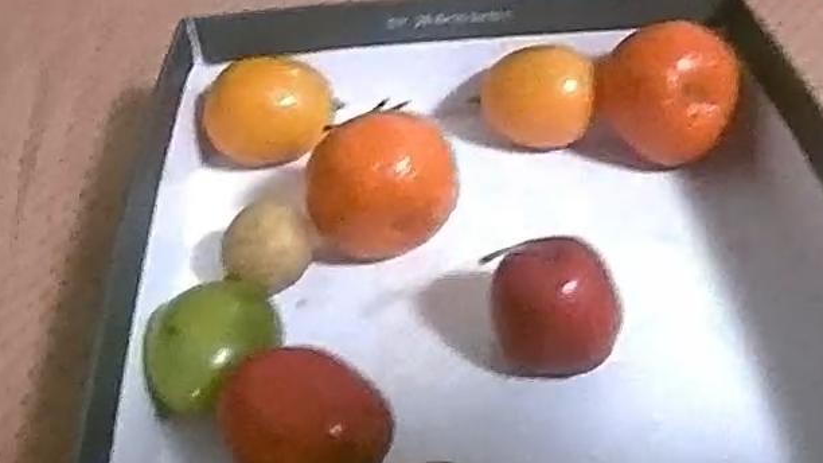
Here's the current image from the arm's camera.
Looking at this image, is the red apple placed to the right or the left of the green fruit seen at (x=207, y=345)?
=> Right.
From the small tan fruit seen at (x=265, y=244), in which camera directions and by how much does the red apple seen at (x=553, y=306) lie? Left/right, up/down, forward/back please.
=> Right 6.8 cm, down 1.5 cm, back 2.7 cm.
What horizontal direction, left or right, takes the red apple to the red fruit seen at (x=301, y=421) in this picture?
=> Left.
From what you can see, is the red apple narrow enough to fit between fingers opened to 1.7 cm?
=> No.
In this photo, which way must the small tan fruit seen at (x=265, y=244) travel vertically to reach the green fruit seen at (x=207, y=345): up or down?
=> Down.
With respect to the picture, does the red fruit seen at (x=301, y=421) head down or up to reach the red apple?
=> Up.
